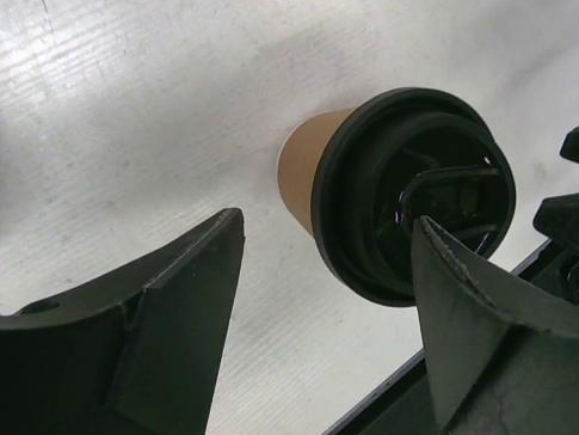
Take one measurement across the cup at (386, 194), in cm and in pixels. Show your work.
Real size ≈ 7.8 cm
Edge pixels: (315, 240), (488, 130)
Size in pixels = √((488 − 315)² + (240 − 130)²) = 205 px
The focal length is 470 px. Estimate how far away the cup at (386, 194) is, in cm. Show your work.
Distance from the camera = focal length × real size ÷ size in pixels = 470 × 7.8 ÷ 205 = 17.9 cm
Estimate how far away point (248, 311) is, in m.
0.261
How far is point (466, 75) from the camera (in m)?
0.306
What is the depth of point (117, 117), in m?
0.216
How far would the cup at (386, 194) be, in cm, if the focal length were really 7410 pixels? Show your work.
Distance from the camera = focal length × real size ÷ size in pixels = 7410 × 7.8 ÷ 205 = 281.9 cm
